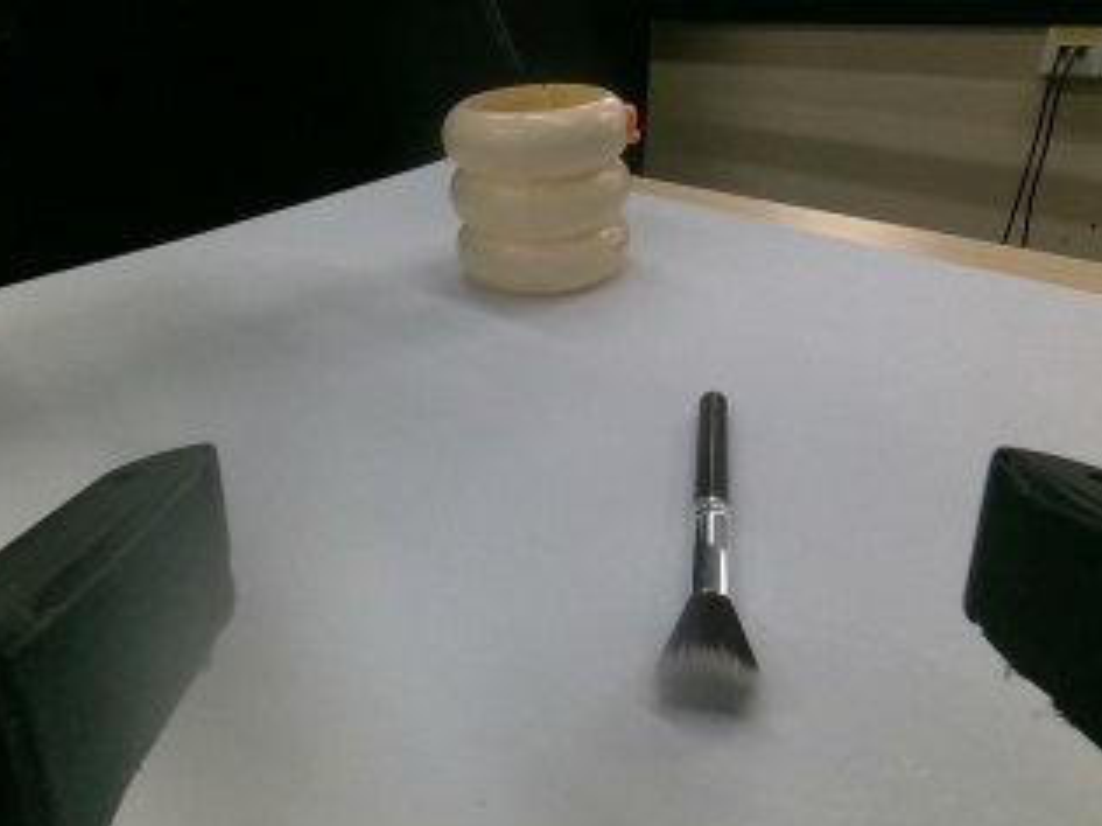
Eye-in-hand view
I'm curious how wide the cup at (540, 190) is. 96 mm.
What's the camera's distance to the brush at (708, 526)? 243 mm.
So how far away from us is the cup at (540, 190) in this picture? 394 mm.
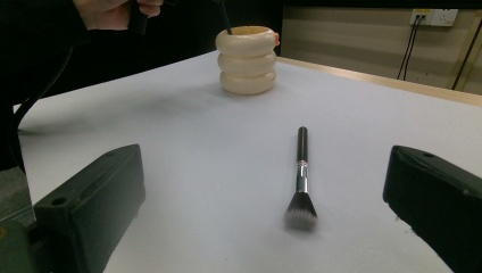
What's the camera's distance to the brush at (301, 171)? 241 mm.
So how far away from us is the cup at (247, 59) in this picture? 393 mm.
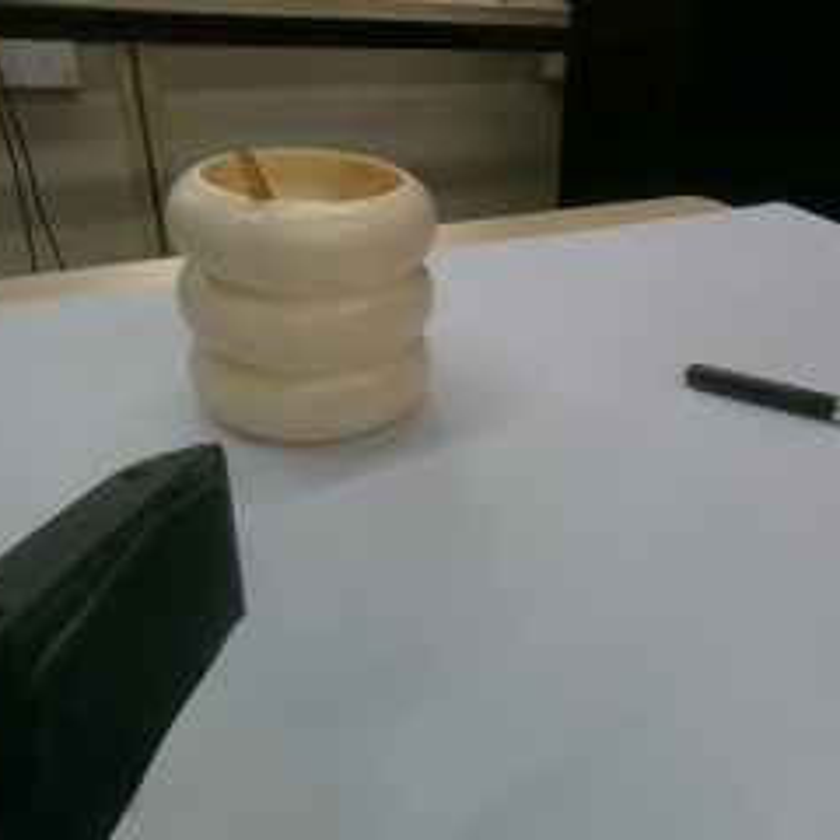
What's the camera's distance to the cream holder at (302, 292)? 272 mm.
